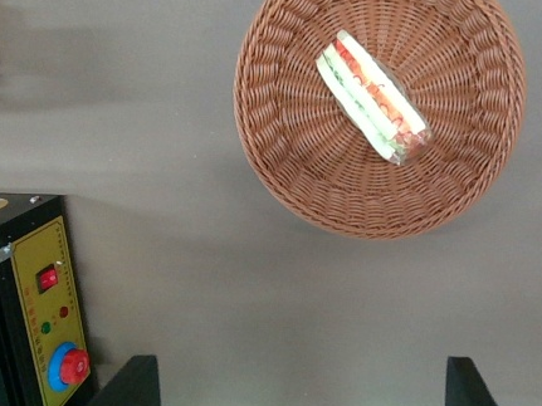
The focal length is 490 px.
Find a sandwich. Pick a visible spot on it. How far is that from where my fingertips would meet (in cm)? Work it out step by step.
Where the fingertips would meet: pixel (306, 363), depth: about 16.3 cm
Sandwich: pixel (374, 97), depth: about 45.2 cm
Forward = object depth - fingertip depth = 45.2 - 16.3 = 28.9 cm
Right of the fingertips: about 4.1 cm
Down from the fingertips: about -15.4 cm
Straight-line distance = sqrt(forward^2 + right^2 + down^2) = sqrt(28.9^2 + 4.1^2 + (-15.4)^2) = 33.0 cm
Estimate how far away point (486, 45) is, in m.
0.49
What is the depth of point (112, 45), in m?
0.54
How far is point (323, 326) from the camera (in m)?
0.64
